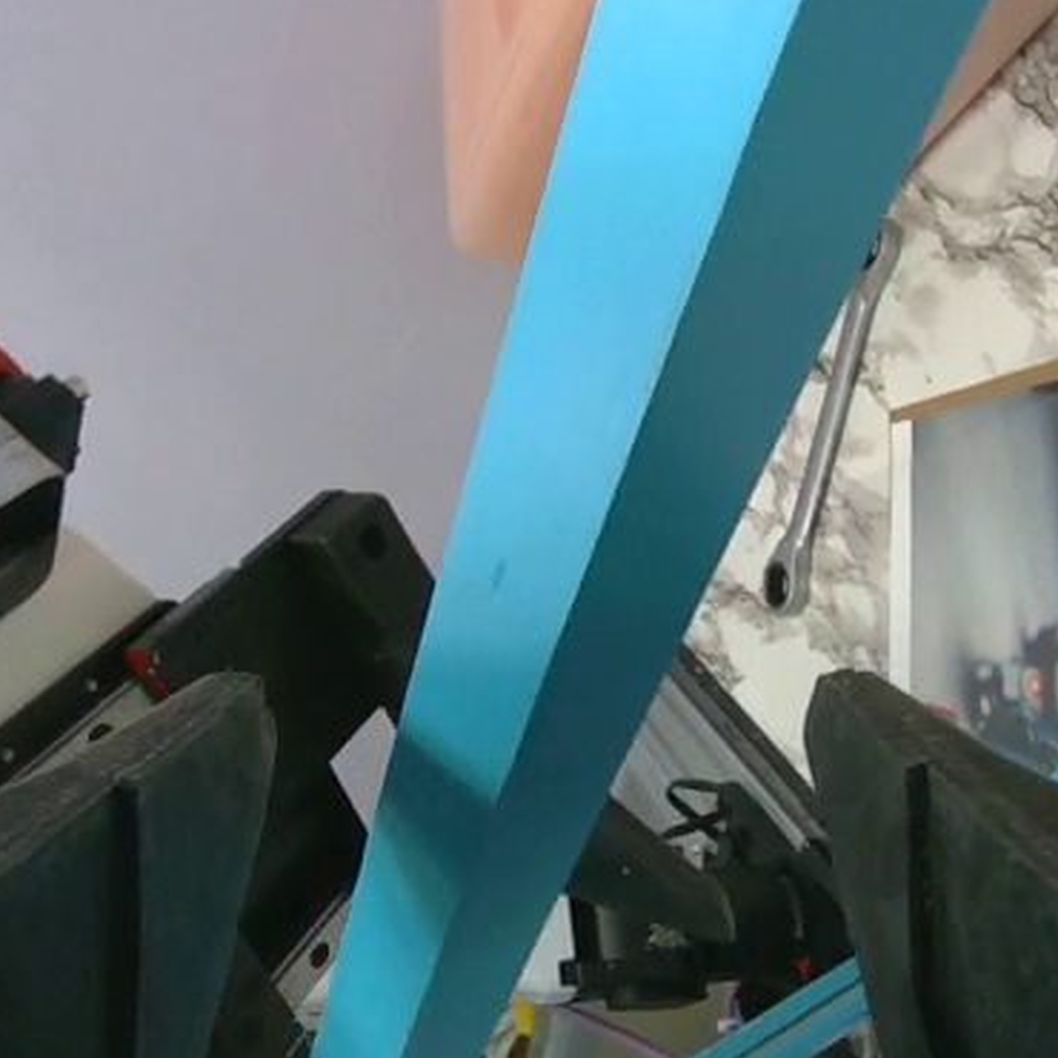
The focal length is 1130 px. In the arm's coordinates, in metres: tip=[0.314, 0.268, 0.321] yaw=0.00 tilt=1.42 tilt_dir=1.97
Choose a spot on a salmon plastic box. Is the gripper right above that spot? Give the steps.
Salmon plastic box: pixel (504, 92)
Where the gripper would land: right of the picture
Gap right in the picture ≈ -0.289 m
Gap up in the picture ≈ 0.325 m
Picture right, in the arm's axes = (cos(yaw), sin(yaw)) = (cos(0.00), sin(0.00)) = (1.000, 0.000)
Picture up, in the arm's axes = (-sin(yaw), cos(yaw)) = (0.000, 1.000)
Move = gap right * picture right + gap up * picture up = -0.289 * (1.000, 0.000) + 0.325 * (0.000, 1.000) = (-0.289, 0.325) m
Target = tip + move = (0.314, 0.268) + (-0.289, 0.325) = (0.025, 0.593) m
Length of the move = sqrt((-0.289)^2 + 0.325^2) = 0.435 m
Lined up (within 0.02 m)? 0.435 >= 0.02, so no
